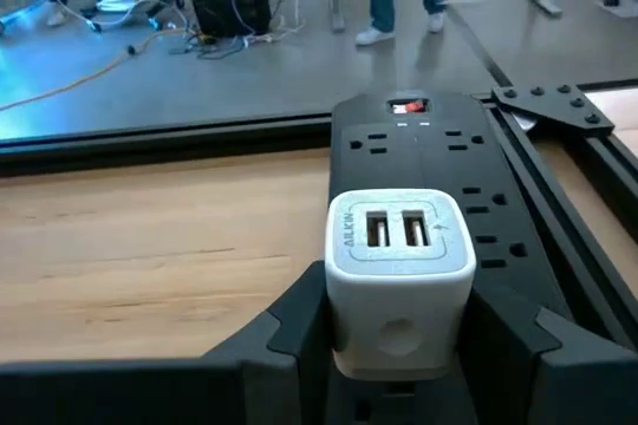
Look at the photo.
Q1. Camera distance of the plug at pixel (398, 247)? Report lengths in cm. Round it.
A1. 8 centimetres

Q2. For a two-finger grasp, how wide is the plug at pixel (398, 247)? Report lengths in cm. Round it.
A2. 3 centimetres

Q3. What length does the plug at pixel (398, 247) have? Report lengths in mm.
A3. 49 millimetres

